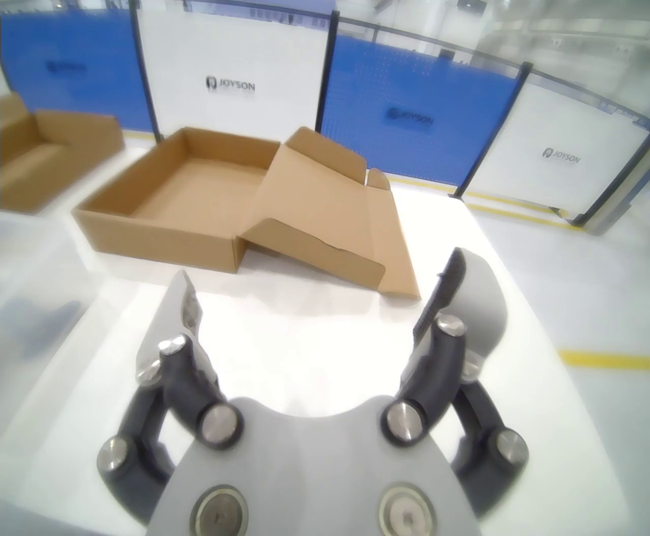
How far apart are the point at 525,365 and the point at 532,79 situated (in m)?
2.65

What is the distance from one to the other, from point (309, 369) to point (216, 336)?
0.363 feet

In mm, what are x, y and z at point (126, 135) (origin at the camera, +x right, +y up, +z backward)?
(-1903, 1213, -2302)

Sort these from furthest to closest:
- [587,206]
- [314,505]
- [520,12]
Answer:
[587,206] → [520,12] → [314,505]

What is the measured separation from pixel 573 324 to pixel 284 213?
2.30 meters

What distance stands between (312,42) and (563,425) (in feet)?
7.80

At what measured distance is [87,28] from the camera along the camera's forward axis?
170.7 centimetres

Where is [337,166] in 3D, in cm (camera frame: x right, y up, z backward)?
(3.9, 20.4, -53.9)

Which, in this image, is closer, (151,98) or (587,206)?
(151,98)

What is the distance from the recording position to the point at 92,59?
6.121 feet

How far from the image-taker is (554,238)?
238.5 centimetres

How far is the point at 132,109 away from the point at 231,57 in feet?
3.64

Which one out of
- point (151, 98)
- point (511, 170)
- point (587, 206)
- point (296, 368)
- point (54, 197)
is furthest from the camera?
point (587, 206)

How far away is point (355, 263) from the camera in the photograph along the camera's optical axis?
31.0cm

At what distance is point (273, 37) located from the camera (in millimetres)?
1746

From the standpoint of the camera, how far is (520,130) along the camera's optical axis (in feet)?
6.89

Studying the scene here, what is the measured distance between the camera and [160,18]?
167.9 centimetres

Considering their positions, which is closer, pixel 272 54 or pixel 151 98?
pixel 272 54

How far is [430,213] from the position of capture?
0.53m

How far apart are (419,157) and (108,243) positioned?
2531mm

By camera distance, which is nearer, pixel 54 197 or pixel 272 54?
pixel 54 197

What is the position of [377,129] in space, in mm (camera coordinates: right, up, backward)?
(508, 1146, -2138)

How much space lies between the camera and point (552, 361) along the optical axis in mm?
314
